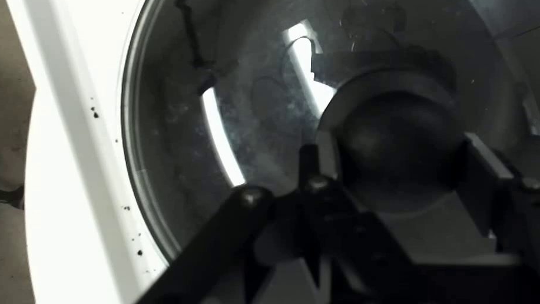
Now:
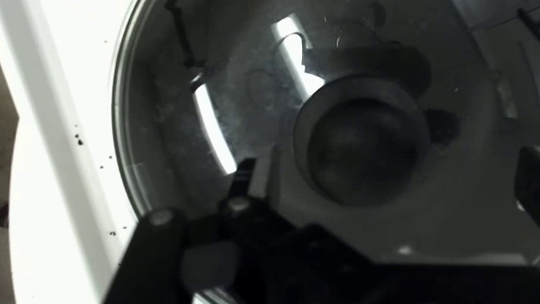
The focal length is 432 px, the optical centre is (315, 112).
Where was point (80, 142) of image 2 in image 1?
[96, 115]
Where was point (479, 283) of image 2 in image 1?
on the gripper
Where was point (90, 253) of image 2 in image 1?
[105, 227]
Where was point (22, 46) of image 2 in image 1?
[39, 16]
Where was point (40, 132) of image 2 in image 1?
[57, 104]
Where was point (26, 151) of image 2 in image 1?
[42, 123]
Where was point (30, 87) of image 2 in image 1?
[48, 58]
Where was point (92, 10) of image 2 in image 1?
out of view
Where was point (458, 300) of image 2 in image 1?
on the gripper
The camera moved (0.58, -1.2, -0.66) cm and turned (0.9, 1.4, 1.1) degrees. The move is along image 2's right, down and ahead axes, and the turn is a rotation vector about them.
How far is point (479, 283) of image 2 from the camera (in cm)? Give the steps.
Same point in image 1: it moves with the camera, so can't triangulate
Estimated depth ≈ 9.1 cm
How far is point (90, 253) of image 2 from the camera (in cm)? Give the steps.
Same point in image 1: (105, 227)
Lens distortion: small
Corrected for the turn = (105, 227) rotated by (-0.9, -1.4, -1.1) degrees = (93, 240)
Parallax in y = 240 - 253 = -13 px
Pixels from centre = 240 - 112 = 128 px
Depth = (focal length * move down - pixels from centre * move ahead) / parallax = (432 * (-1.2) - 128 * (-0.66)) / (-13) = (-518.4 - (-84.48)) / (-13) = -433.92 / (-13) = 33.4 cm
